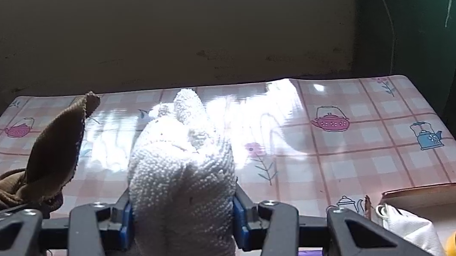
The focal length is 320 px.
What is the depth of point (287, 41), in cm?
110.8
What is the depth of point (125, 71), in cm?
118.3
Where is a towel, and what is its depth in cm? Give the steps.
Pixel: (180, 167)
Edge pixels: (128, 182), (235, 182)
Span in the image = 235 − 128 = 107 px
True span ≈ 3.8 cm
Depth = focal length × true span / span in the image = 320 × 3.8 / 107 = 11.4 cm
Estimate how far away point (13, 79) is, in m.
1.20
